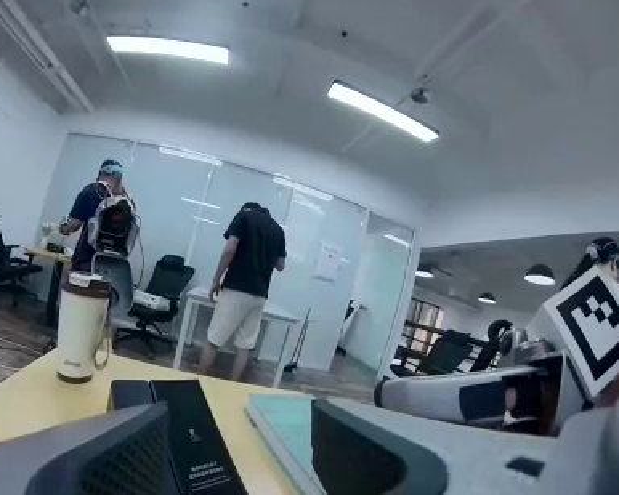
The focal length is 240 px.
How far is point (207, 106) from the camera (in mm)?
2936

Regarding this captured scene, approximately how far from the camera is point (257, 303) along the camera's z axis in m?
1.644

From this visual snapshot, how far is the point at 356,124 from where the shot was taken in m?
3.426

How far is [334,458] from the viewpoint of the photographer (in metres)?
0.066

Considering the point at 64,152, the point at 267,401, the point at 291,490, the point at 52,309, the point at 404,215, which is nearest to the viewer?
the point at 291,490

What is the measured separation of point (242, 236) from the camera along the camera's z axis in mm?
1612

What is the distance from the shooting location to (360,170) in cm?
361.0

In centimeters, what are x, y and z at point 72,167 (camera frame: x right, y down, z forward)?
(-298.2, -124.1, 220.6)

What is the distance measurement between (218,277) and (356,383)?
2419mm

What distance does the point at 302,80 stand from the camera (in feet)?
9.591

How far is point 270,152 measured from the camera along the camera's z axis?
3192 millimetres

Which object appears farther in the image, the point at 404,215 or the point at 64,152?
the point at 404,215

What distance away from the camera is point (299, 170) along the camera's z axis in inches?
130.35

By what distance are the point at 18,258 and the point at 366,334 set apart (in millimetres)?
5033

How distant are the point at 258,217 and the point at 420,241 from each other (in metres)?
3.068

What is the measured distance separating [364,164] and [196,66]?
267.9cm

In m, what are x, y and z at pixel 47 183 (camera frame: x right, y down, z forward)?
(-3.400, -1.080, 2.060)

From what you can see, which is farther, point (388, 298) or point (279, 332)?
point (388, 298)

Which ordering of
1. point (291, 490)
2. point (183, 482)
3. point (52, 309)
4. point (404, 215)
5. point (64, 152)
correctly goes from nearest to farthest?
point (183, 482), point (291, 490), point (52, 309), point (64, 152), point (404, 215)

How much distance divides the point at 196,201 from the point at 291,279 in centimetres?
155.8

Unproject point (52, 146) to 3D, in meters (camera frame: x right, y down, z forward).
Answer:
(-3.281, -1.597, 2.039)

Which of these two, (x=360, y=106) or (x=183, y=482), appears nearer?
(x=183, y=482)

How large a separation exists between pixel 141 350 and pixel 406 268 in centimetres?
376.3
